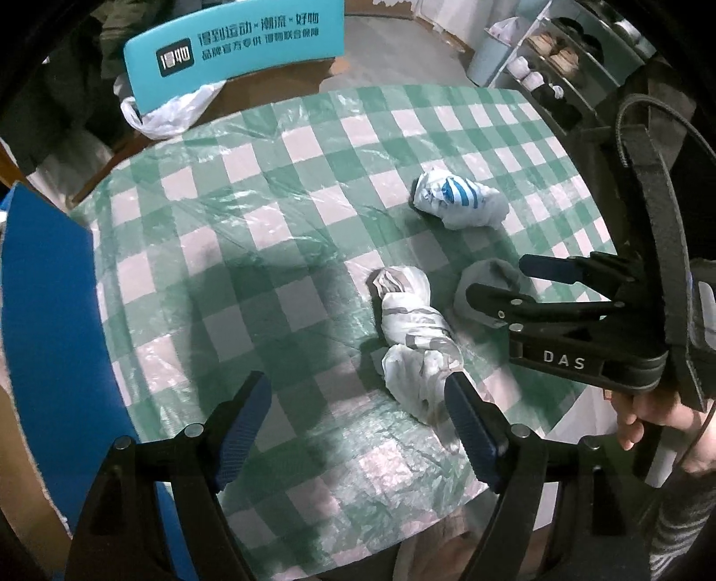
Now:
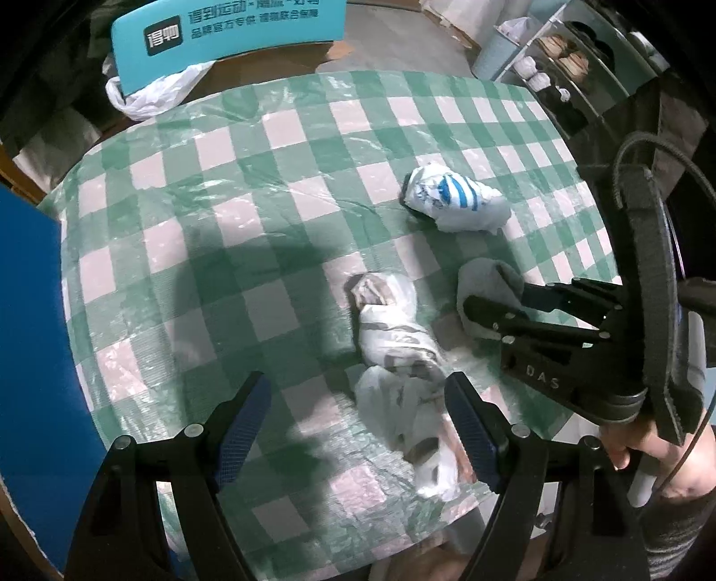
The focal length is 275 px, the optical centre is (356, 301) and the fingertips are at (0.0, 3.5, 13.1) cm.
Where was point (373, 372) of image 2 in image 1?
[396, 349]
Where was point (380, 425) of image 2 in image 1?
[405, 396]
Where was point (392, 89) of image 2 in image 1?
[394, 103]
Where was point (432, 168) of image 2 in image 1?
[436, 173]
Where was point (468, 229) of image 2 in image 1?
[471, 225]
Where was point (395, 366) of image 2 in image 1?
[416, 344]
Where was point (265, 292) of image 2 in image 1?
[295, 287]
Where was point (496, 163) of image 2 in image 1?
[494, 165]
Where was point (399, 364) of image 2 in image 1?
[419, 342]
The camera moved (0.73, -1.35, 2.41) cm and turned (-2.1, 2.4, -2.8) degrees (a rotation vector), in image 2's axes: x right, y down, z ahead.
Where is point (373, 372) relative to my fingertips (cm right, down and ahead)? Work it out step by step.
Same point in image 1: (396, 349)
Lens distortion: small
Corrected for the turn = (396, 349) rotated by (2.1, -2.4, 2.8) degrees = (382, 340)
Parallax in y = 340 - 372 = -32 px
Pixels from centre = 340 - 301 = 39 px
Depth = (focal length * move down - pixels from centre * move ahead) / parallax = (275 * (-1.35) - 39 * 2.41) / (-32) = (-371.25 - 93.99) / (-32) = -465.24 / (-32) = 14.5 cm
Right of the camera ~ 0.9 cm
Down from the camera ~ 3.9 cm
From the fingertips = (right, down, depth) - fingertips = (0.9, 3.9, 14.5) - (0.0, 3.5, 13.1) = (0.9, 0.4, 1.4) cm
Would the fingertips close on that exact spot? maybe
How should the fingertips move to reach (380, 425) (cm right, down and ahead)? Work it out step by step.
Same point in image 1: (405, 396)
Lens distortion: too large to triangulate
Depth ~ 12.5 cm
Right of the camera ~ 1.2 cm
Down from the camera ~ 6.1 cm
From the fingertips = (right, down, depth) - fingertips = (1.2, 6.1, 12.5) - (0.0, 3.5, 13.1) = (1.2, 2.6, -0.6) cm
Would the fingertips close on that exact spot? no
